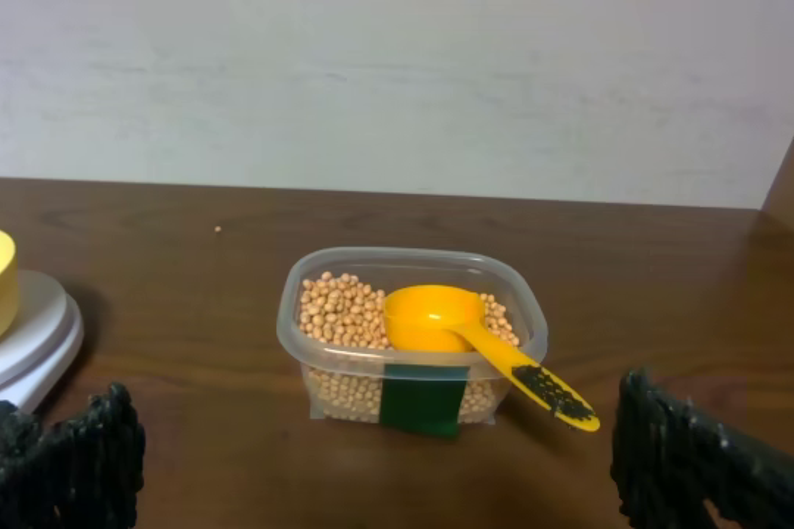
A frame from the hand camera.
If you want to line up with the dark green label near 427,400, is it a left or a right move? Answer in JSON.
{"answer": "right"}
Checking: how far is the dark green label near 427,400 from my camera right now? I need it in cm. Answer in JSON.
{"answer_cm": 27.2}
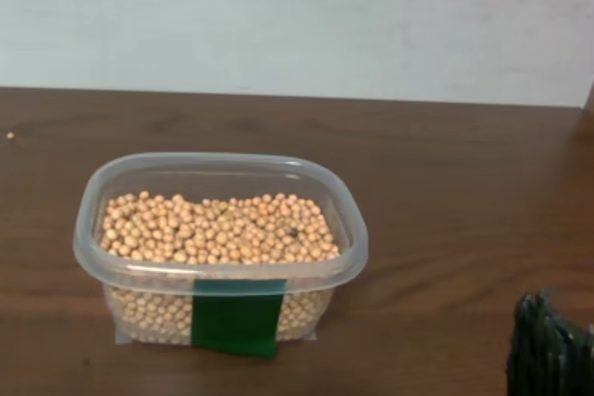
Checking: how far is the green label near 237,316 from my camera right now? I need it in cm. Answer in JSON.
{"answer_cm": 26.9}
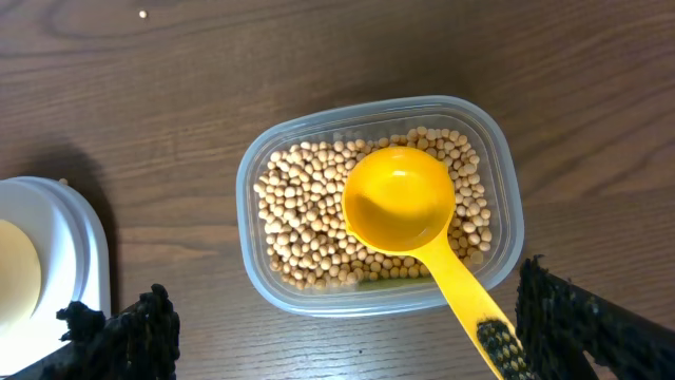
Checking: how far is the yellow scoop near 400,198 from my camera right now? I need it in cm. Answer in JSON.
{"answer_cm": 21.4}
